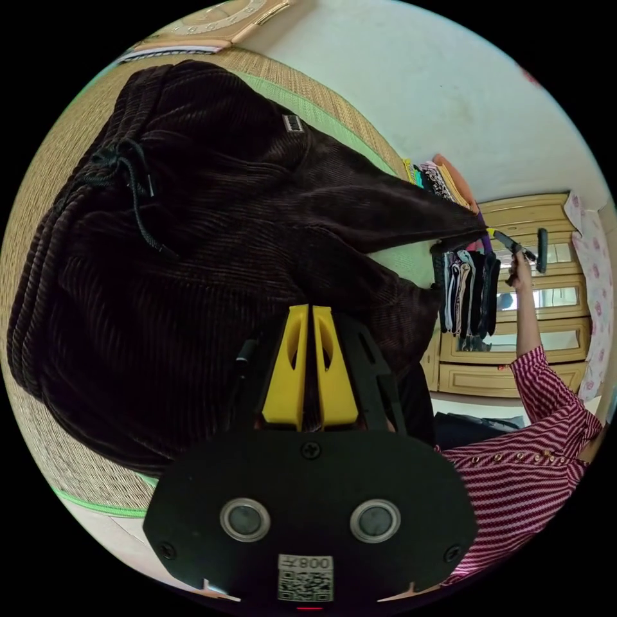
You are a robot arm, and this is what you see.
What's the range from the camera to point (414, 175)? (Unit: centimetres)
68.1
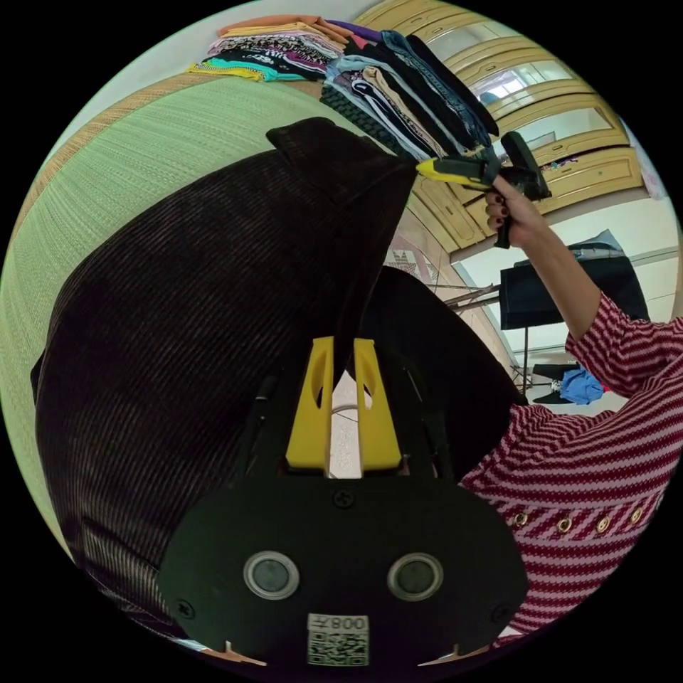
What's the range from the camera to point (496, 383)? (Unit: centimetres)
21.3
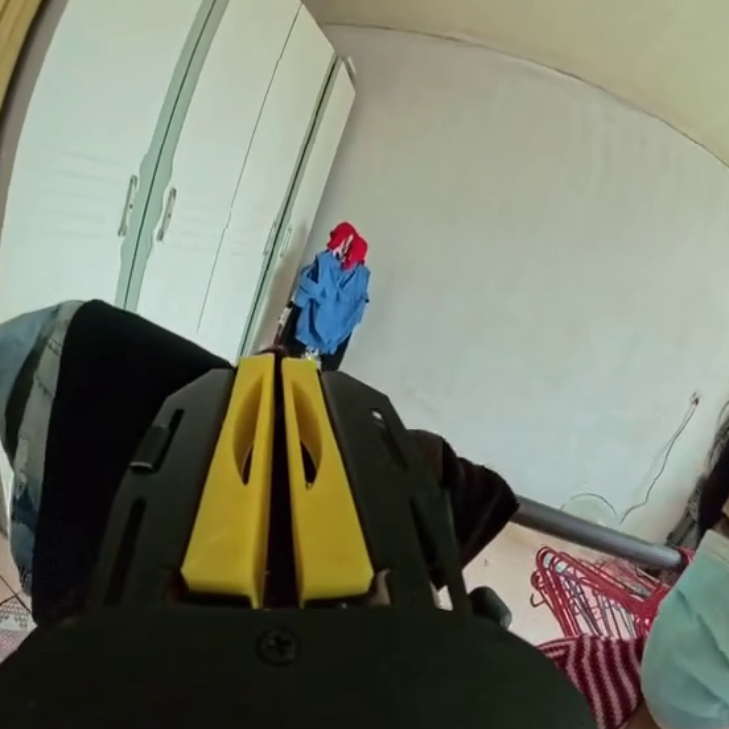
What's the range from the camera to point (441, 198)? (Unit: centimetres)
212.5
